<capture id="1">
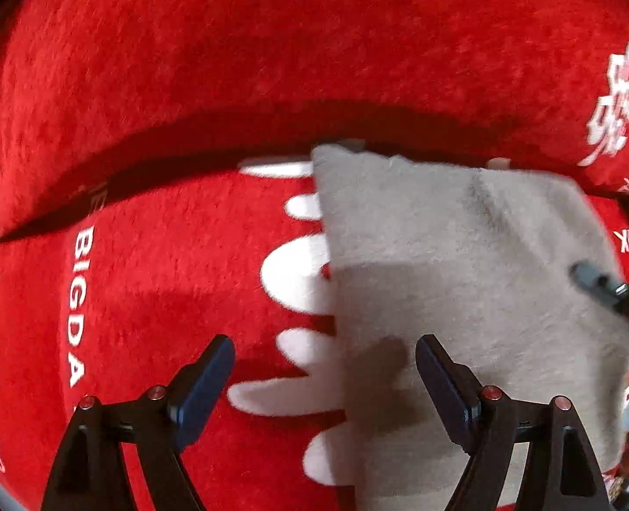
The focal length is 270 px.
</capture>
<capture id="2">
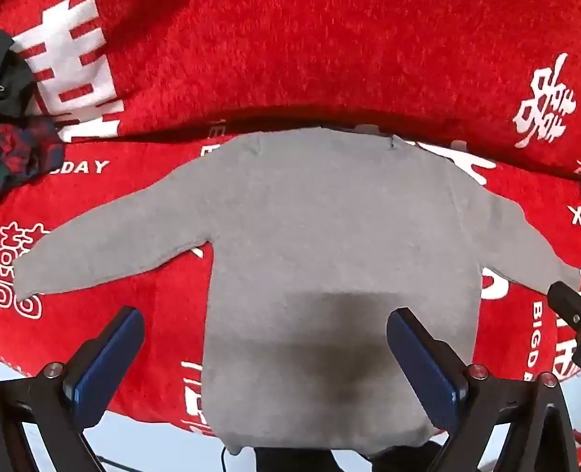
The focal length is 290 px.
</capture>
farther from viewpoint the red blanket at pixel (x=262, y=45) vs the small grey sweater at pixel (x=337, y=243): small grey sweater
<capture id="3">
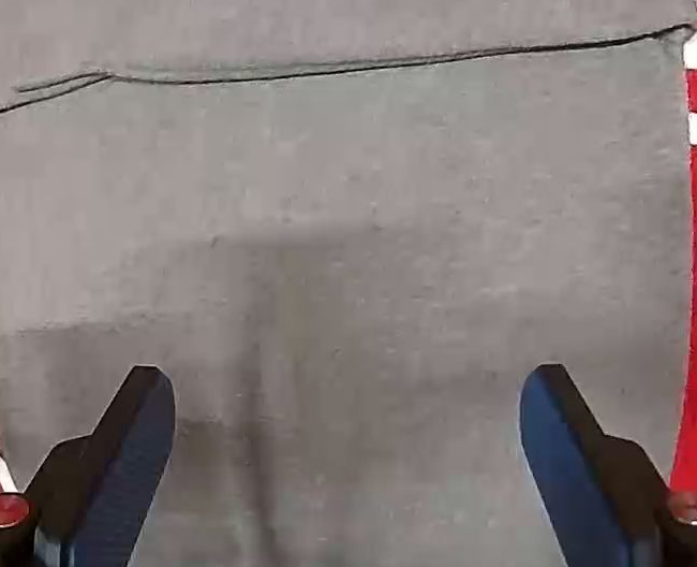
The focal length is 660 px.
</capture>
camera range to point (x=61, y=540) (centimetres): 7.7
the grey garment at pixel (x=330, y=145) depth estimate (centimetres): 31.3
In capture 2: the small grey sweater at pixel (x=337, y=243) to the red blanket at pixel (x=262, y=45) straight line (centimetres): 27.9
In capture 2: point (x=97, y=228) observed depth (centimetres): 38.8
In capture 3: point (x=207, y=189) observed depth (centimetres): 32.9
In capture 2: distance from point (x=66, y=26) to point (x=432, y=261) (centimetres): 64.2
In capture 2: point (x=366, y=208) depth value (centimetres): 41.1
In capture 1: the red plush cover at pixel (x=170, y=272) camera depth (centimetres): 18.6
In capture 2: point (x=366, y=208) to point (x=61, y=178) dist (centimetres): 53.1
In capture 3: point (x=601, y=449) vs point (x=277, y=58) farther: point (x=277, y=58)
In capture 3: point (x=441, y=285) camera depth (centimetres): 30.5
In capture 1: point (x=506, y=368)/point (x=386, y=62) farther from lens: point (x=506, y=368)
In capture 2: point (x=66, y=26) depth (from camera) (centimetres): 23.5
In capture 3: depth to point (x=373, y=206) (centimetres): 30.9
